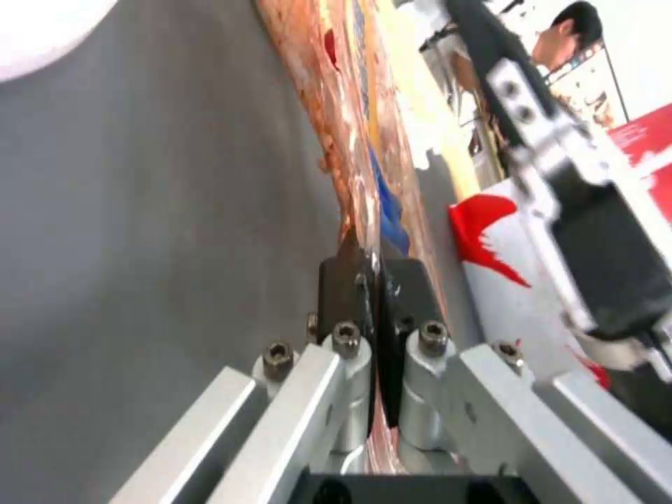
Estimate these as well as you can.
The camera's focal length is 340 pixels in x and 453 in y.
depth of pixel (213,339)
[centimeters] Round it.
13 centimeters or so.
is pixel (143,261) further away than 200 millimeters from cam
No.
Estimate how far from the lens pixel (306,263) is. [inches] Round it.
The depth is 7 inches.
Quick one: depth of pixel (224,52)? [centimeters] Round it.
Its depth is about 18 centimeters.
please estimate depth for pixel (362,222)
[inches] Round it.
Around 5 inches.
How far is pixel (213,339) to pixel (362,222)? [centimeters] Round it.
roughly 6 centimeters
